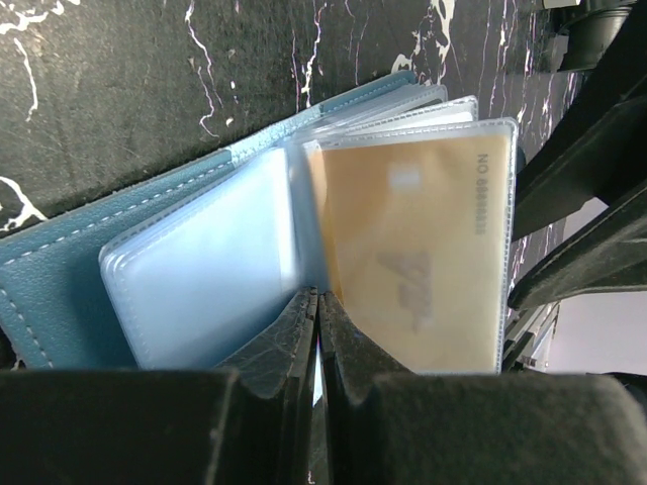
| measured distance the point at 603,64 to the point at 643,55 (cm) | 1.1 |
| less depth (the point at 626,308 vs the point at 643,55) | point at 643,55 |
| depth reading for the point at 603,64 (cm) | 14.3 |
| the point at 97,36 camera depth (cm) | 8.4 |
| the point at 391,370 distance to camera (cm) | 8.0 |
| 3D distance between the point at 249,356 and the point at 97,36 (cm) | 6.9 |
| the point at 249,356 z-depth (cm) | 8.7 |
